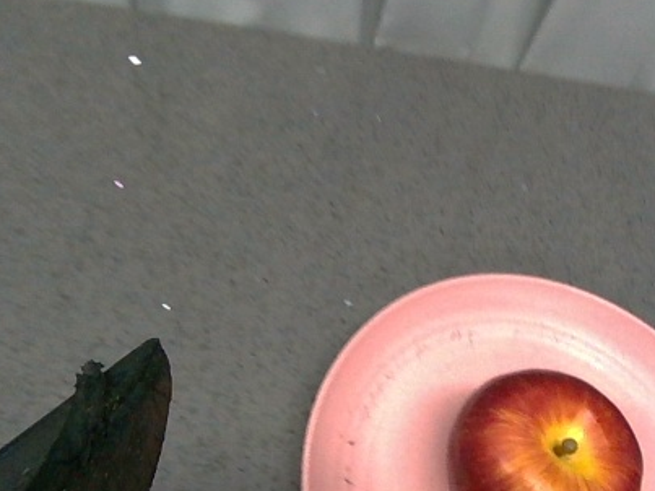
I want the depth gap: how far behind pixel (x=143, y=391) is pixel (x=626, y=13)? -> The gap is 0.400 m.
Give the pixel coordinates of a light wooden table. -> I can't answer that: there isn't a light wooden table in the photo.
Does the photo show a plate? -> Yep
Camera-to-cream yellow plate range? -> This photo doesn't show any cream yellow plate.
